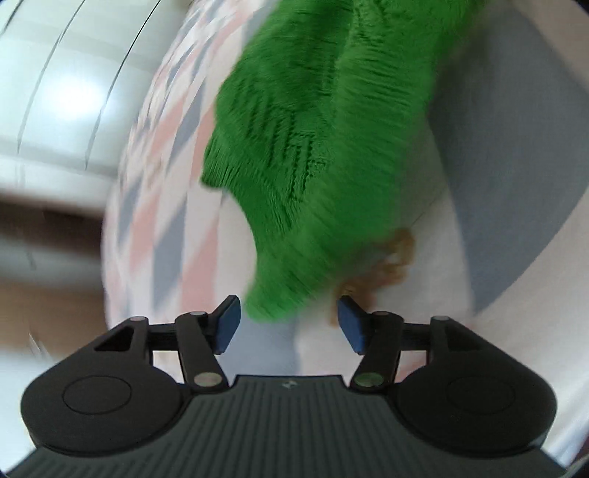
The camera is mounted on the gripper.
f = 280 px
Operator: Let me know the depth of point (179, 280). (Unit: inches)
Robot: 15.0 inches
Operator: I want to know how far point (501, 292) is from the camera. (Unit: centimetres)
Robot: 9.8 centimetres
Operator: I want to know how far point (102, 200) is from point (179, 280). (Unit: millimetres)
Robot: 1838 millimetres
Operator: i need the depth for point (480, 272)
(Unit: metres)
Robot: 0.110 metres
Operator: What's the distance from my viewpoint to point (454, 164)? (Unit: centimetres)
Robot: 13.2 centimetres
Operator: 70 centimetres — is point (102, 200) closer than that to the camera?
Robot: No
